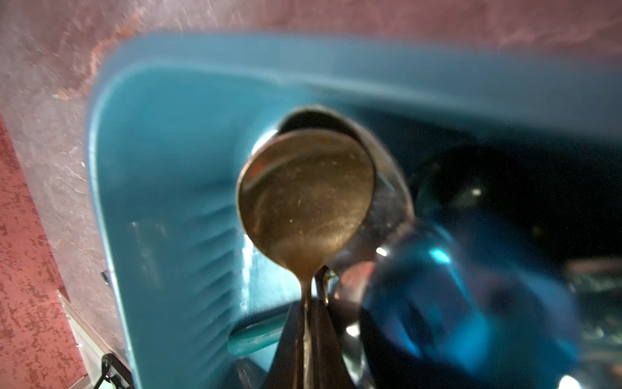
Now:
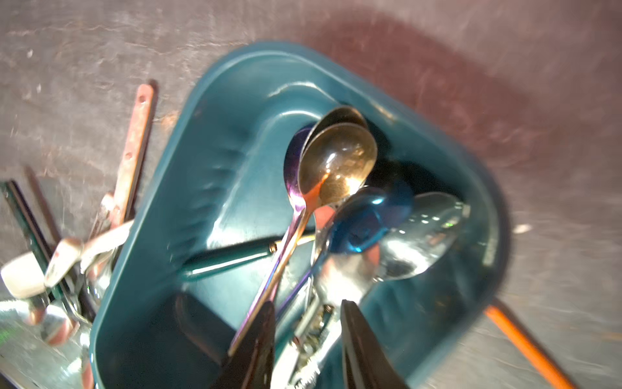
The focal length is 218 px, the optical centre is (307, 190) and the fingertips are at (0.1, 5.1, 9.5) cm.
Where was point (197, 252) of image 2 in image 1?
[239, 320]
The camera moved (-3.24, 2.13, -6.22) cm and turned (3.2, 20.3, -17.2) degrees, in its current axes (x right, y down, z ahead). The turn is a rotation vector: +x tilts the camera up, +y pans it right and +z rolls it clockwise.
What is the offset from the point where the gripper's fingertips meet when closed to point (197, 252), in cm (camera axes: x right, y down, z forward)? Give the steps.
Match in image 1: (239, 320)
Lens distortion: small
Without the rotation = (239, 320) rotated by (-3.2, -20.3, 17.2) degrees = (82, 325)
Disparity in x = 82 − 197 = -115 px
Pixels from centre = 82 − 307 = -225 px
Depth = (focal length × move right − pixels from centre × move ahead) / disparity = (218 × (-3.24) − (-225) × (-6.22)) / (-115) = (-706.32 − 1399.5) / (-115) = -2105.82 / (-115) = 18.3 cm
Right of the camera ≈ -9.2 cm
Down from the camera ≈ 4.9 cm
From the fingertips = (right, down, depth) − fingertips = (-9.2, 4.9, 18.3) − (0.1, 5.1, 9.5) = (-9.3, -0.2, 8.8) cm
Between the fingers? no
